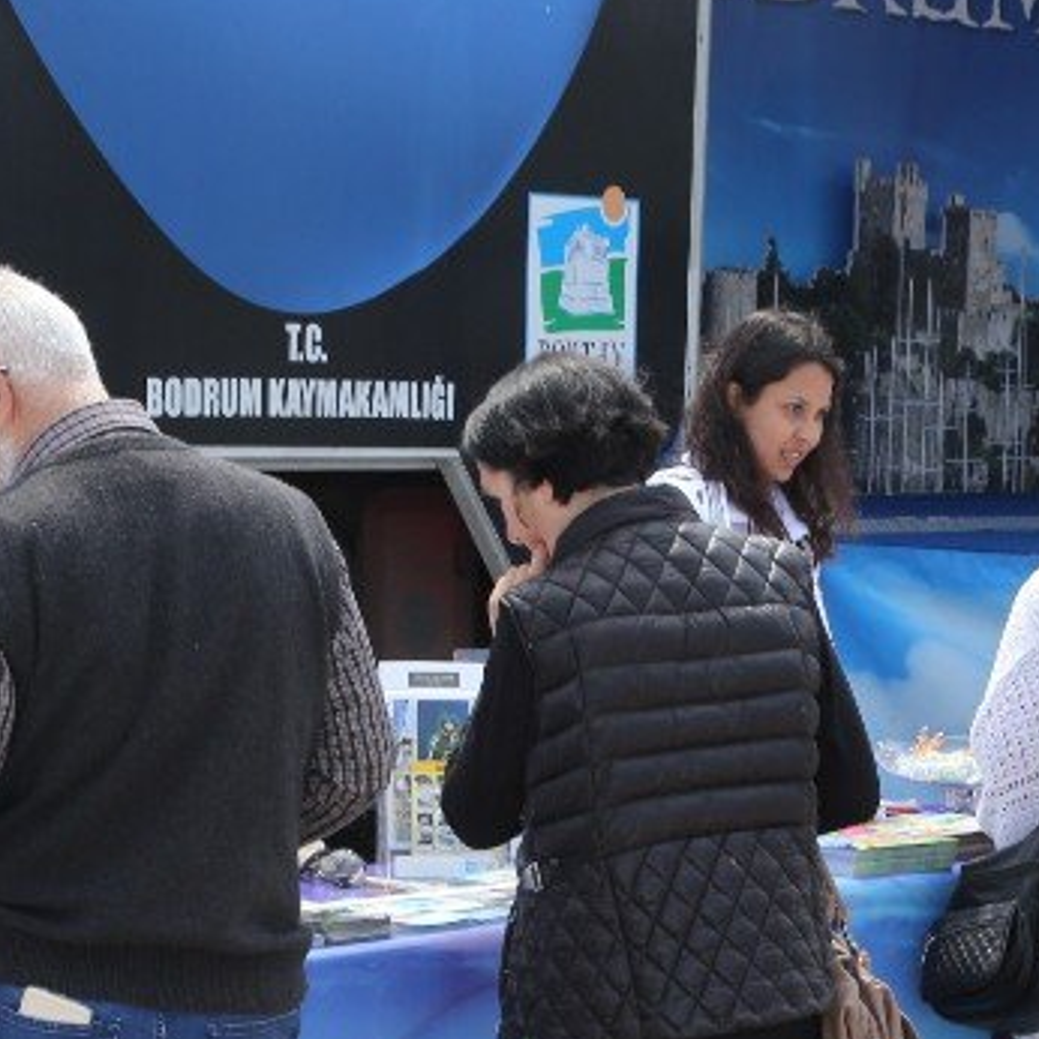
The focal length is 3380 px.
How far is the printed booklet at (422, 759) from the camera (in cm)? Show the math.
Edge pixels: (430, 661), (437, 879)
Physical size ≈ 29.8 cm
Size in pixels = √((437 − 430)² + (879 − 661)²) = 218 px
Distance from the camera = focal length × physical size / size in pixels = 3380 × 29.8 / 218 = 462.0 cm
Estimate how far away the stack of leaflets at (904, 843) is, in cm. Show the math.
Edge pixels: (821, 850), (984, 837)
Physical size ≈ 22.8 cm
Size in pixels = √((984 − 821)² + (850 − 837)²) = 164 px
Distance from the camera = focal length × physical size / size in pixels = 3380 × 22.8 / 164 = 469.9 cm
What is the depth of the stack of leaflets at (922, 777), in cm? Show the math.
Edge pixels: (879, 768), (977, 768)
Physical size ≈ 15.7 cm
Size in pixels = 977 − 879 = 98 px
Distance from the camera = focal length × physical size / size in pixels = 3380 × 15.7 / 98 = 541.5 cm
